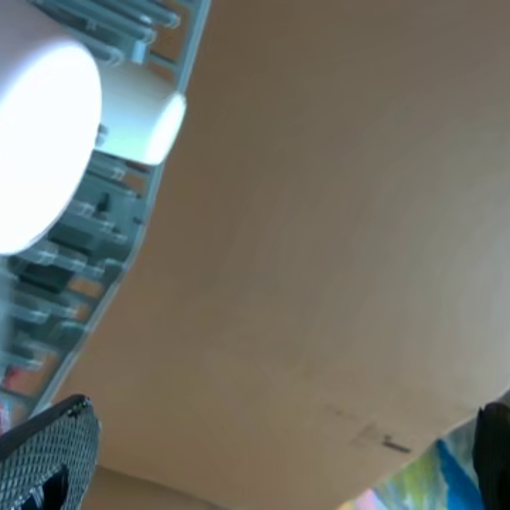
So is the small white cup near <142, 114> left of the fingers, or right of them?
left
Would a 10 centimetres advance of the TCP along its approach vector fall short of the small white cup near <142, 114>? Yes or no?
Yes.
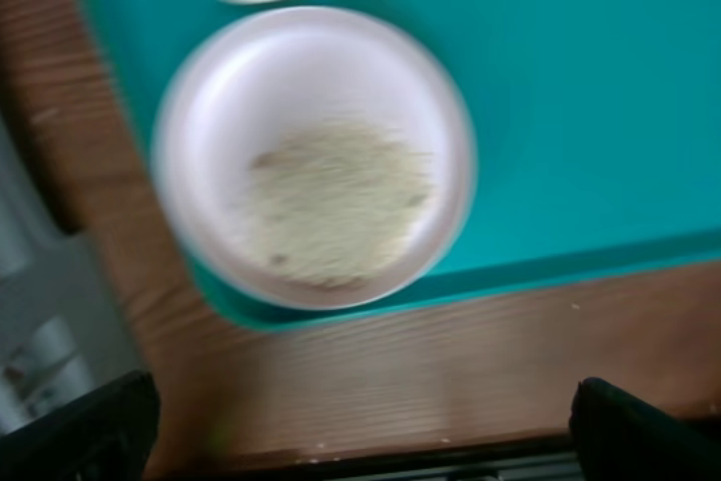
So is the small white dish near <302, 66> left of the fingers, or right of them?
left
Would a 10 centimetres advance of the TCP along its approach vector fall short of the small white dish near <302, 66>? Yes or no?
Yes.
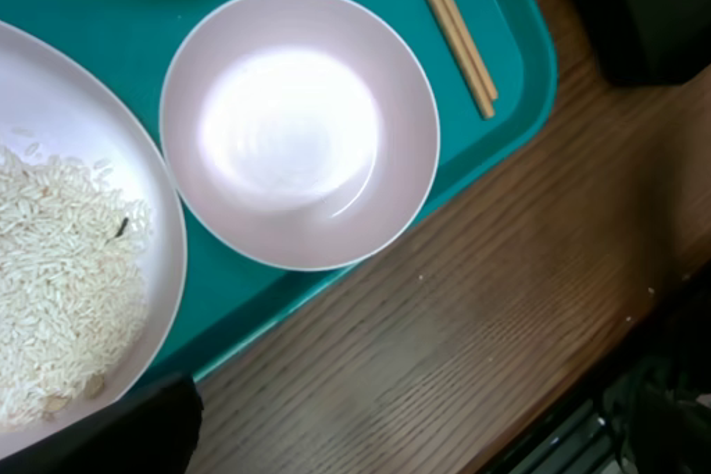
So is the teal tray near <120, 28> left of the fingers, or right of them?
left
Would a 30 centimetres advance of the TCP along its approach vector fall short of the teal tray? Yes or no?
No.
